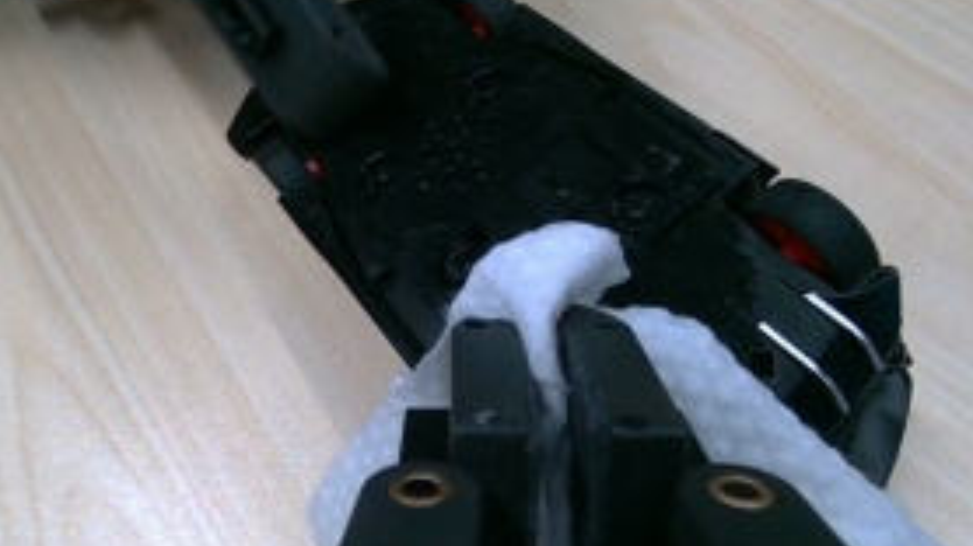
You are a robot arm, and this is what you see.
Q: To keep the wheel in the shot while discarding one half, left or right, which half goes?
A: left
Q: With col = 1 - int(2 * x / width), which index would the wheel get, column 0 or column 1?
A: column 0
